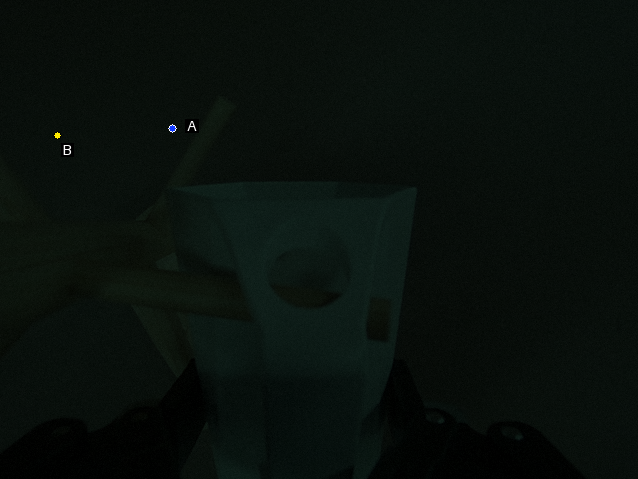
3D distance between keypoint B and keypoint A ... 9.2 cm.
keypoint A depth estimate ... 33.8 cm.
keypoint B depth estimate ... 31.9 cm.
